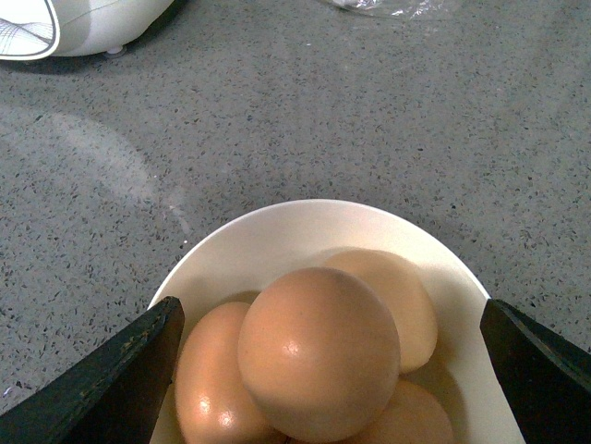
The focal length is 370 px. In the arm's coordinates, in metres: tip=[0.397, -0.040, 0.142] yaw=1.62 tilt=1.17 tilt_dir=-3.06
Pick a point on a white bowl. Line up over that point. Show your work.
White bowl: pixel (278, 240)
Where the gripper would land: (324, 309)
Gap right in the picture ≈ -0.017 m
Gap up in the picture ≈ 0.042 m
Picture right, in the arm's axes = (cos(yaw), sin(yaw)) = (cos(1.62), sin(1.62)) = (-0.049, 0.999)
Picture up, in the arm's axes = (-sin(yaw), cos(yaw)) = (-0.999, -0.049)
Move = gap right × picture right + gap up × picture up = -0.017 × (-0.049, 0.999) + 0.042 × (-0.999, -0.049) = (-0.041, -0.019) m
Goal = tip + move = (0.397, -0.040) + (-0.041, -0.019) = (0.356, -0.059) m
Length of the move = √((-0.041)² + (-0.019)²) = 0.045 m
Lined up before moving (within 0.02 m)? 0.045 ≥ 0.02, so no
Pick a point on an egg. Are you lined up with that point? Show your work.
Egg: pixel (319, 349)
Where the gripper would land: (324, 309)
Gap right in the picture ≈ -0.002 m
Gap up in the picture ≈ -0.016 m
Picture right, in the arm's axes = (cos(yaw), sin(yaw)) = (cos(1.62), sin(1.62)) = (-0.049, 0.999)
Picture up, in the arm's axes = (-sin(yaw), cos(yaw)) = (-0.999, -0.049)
Move = gap right × picture right + gap up × picture up = -0.002 × (-0.049, 0.999) + (-0.016) × (-0.999, -0.049) = (0.016, -0.001) m
Goal = tip + move = (0.397, -0.040) + (0.016, -0.001) = (0.413, -0.041) m
Length of the move = √(0.016² + (-0.001)²) = 0.016 m
Lined up (within 0.02 m)? 0.016 < 0.02, so yes
